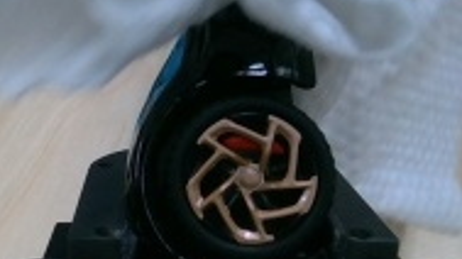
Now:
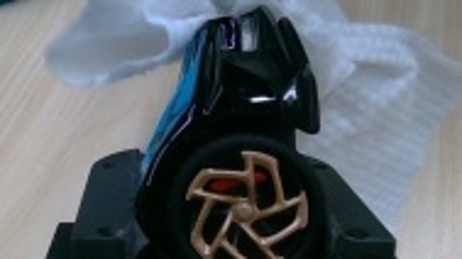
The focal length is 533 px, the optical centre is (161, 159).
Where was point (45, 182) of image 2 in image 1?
[40, 158]
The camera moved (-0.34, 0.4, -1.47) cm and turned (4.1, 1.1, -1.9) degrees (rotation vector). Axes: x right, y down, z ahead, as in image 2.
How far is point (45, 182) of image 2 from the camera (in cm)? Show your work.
Match in image 1: (40, 158)
Lens distortion: small
Without the rotation = (40, 158) rotated by (-4.1, -1.1, 1.9) degrees = (28, 192)
Parallax in x = 28 - 45 = -17 px
Pixels from centre = 28 - 161 = -133 px
Depth = (focal length * move right - pixels from centre * move ahead) / parallax = (533 * (-0.34) - (-133) * (-1.47)) / (-17) = (-181.22 - 195.51) / (-17) = -376.73 / (-17) = 22.2 cm
